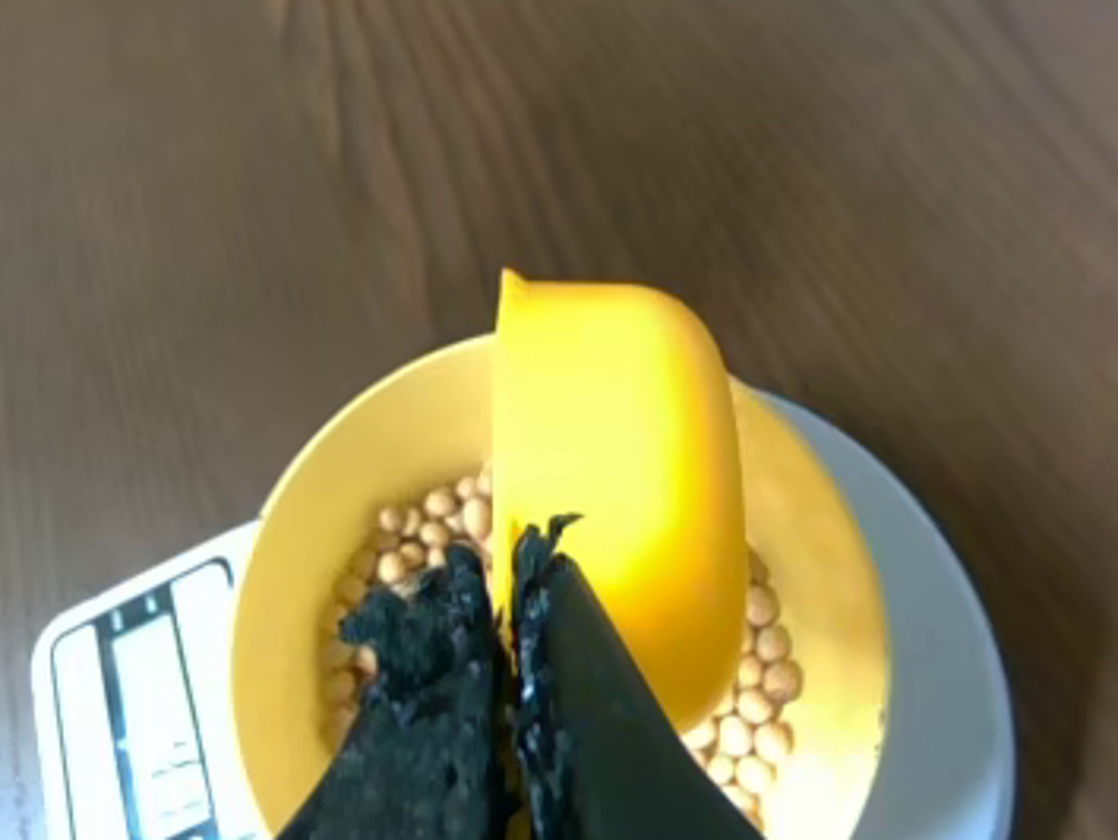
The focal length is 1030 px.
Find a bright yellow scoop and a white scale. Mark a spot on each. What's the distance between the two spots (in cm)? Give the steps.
Bright yellow scoop: pixel (617, 443), depth: about 11.9 cm
White scale: pixel (140, 759), depth: about 25.0 cm
Difference across the image: about 13.9 cm
Depth difference = 25.0 - 11.9 = 13.1 cm
Distance = sqrt(difference across the image^2 + depth difference^2) = sqrt(13.9^2 + 13.1^2) = 19.1 cm
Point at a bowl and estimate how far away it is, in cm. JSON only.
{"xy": [399, 443], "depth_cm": 22.5}
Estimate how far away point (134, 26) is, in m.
0.43
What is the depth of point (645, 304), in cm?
13.5
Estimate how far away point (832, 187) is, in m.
0.32
